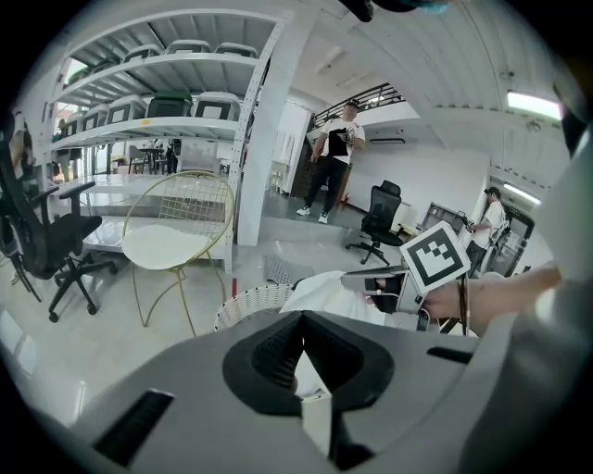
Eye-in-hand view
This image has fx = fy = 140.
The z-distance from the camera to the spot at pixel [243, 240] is one thousand four hundred twenty-three millimetres.
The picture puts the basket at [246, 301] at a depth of four hundred fifty-nine millimetres.
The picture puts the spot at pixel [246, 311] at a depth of four hundred seventy-seven millimetres.
